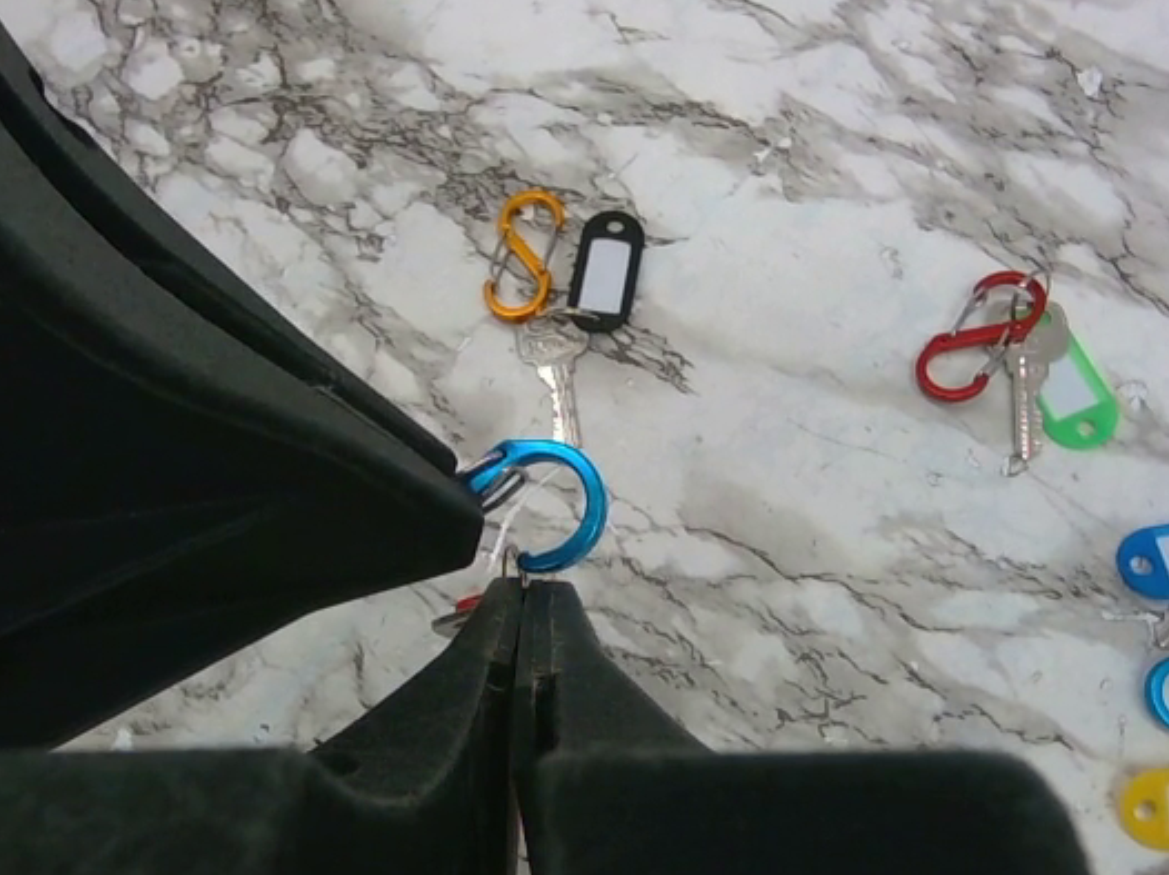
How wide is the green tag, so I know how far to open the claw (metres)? approximately 0.022 meters
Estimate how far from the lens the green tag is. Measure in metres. approximately 0.270 meters
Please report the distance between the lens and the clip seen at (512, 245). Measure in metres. approximately 0.306 meters
